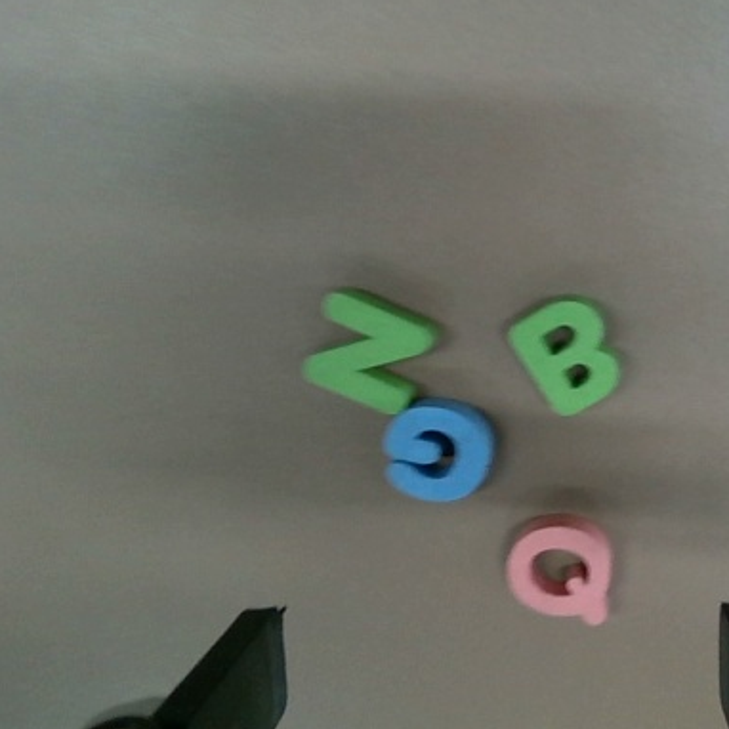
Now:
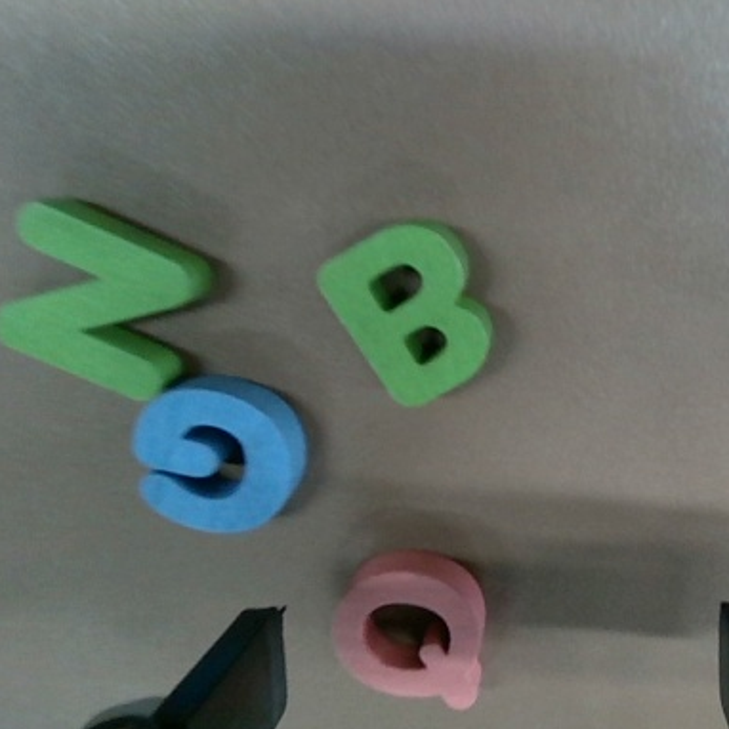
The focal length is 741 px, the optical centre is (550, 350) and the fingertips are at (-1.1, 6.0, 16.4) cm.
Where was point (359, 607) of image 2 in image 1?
[527, 552]
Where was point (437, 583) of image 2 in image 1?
[579, 533]
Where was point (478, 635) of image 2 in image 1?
[607, 570]
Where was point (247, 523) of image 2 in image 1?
[456, 494]
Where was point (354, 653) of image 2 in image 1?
[522, 585]
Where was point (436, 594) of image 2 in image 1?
[578, 541]
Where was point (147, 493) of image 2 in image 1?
[391, 475]
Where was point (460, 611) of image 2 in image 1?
[595, 553]
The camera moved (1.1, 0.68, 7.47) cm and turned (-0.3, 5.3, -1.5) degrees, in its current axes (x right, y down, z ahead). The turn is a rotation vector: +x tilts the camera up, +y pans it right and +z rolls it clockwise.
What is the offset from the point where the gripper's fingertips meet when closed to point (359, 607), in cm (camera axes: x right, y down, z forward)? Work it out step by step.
In image 1: (527, 552)
Lens distortion: small
With the camera's turn undone = (527, 552) rotated by (0.3, -5.3, 1.5) degrees = (453, 548)
Shift in x = 453 − 359 = 94 px
Pixels from centre = 453 − 550 = -97 px
Depth = (focal length × move right − pixels from centre × move ahead) / shift = (741 × 1.1 − (-97) × 7.47) / 94 = (815.1 − (-724.59)) / 94 = 1539.69 / 94 = 16.4 cm
Right of the camera = (x − centre x) × depth / focal length = (359 − 550) × 16.4 / 741 = -4.2 cm
Down from the camera = (y − centre y) × depth / focal length = (607 − 350) × 16.4 / 741 = 5.7 cm
Offset = (right, down, depth) − fingertips = (-4.2, 5.7, 16.4) − (-1.1, 6.0, 16.4) = (-3.1, -0.3, 0.0) cm
Between the fingers? maybe
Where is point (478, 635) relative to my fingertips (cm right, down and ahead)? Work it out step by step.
In image 1: (607, 570)
Lens distortion: small
With the camera's turn undone = (607, 570) rotated by (0.3, -5.3, 1.5) degrees = (533, 566)
Shift in y = 566 − 635 = -69 px
Pixels from centre = 566 − 350 = 216 px
Depth = (focal length × move down − pixels from centre × move ahead) / shift = (741 × 0.68 − 216 × 7.47) / (-69) = (503.88 − 1613.52) / (-69) = -1109.64 / (-69) = 16.1 cm
Right of the camera = (x − centre x) × depth / focal length = (478 − 550) × 16.1 / 741 = -1.6 cm
Down from the camera = (y − centre y) × depth / focal length = (635 − 350) × 16.1 / 741 = 6.2 cm
Offset = (right, down, depth) − fingertips = (-1.6, 6.2, 16.1) − (-1.1, 6.0, 16.4) = (-0.5, 0.2, -0.3) cm
Between the fingers? yes
